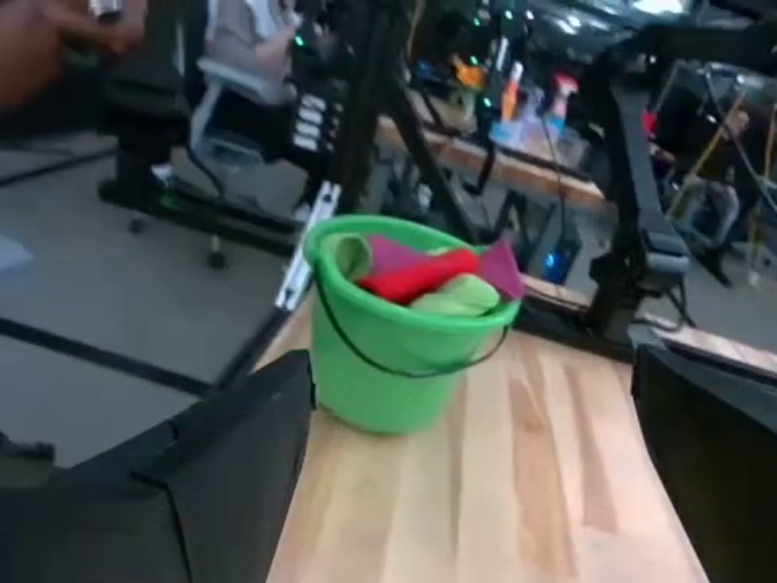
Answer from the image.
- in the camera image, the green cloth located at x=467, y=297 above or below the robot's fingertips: above
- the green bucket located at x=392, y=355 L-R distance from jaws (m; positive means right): -0.04
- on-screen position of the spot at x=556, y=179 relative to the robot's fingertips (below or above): above
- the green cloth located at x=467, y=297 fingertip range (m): 0.25
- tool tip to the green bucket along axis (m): 0.22
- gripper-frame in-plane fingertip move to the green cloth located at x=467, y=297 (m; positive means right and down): [0.01, 0.07]
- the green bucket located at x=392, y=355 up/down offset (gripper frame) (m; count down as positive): 0.11
